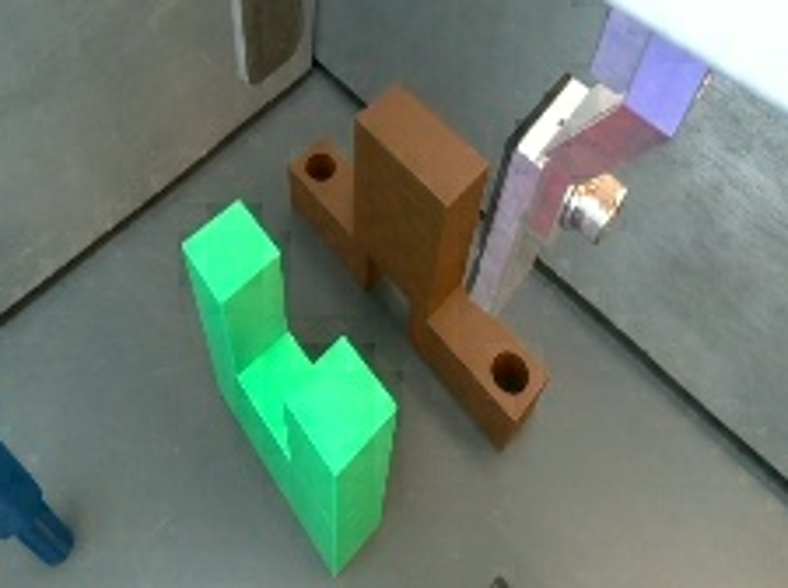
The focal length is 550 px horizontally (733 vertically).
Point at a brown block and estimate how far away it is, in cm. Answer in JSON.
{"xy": [418, 187], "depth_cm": 25.3}
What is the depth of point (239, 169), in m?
0.392
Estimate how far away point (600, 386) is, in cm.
31.4
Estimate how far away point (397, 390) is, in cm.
31.3
